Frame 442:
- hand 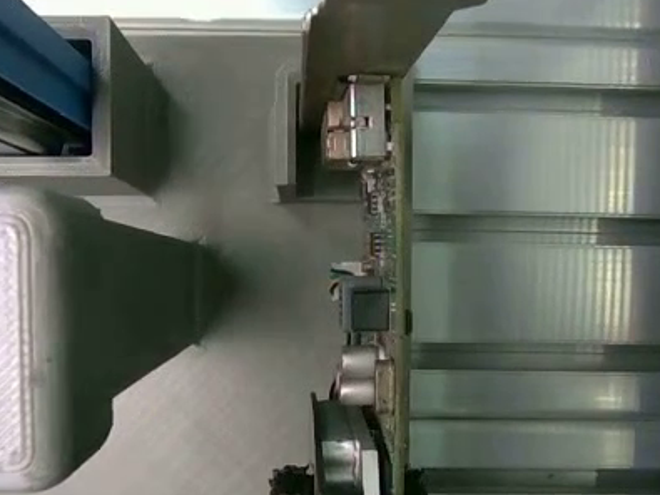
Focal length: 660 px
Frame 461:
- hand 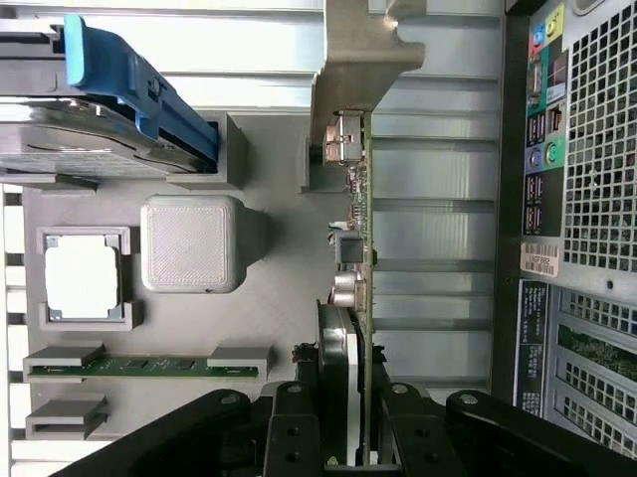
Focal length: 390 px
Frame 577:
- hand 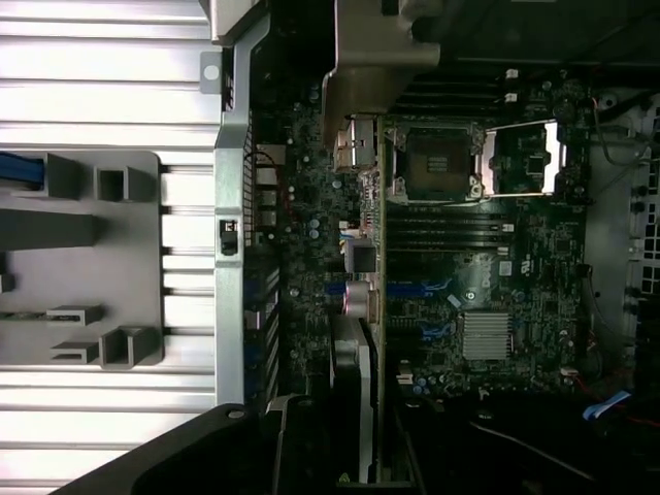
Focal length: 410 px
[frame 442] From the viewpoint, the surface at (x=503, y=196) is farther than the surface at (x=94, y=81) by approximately 5 centimetres.
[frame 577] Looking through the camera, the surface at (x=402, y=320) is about 38 centimetres away.
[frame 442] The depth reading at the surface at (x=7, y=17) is 12 centimetres.
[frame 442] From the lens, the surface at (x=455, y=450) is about 20 centimetres away.
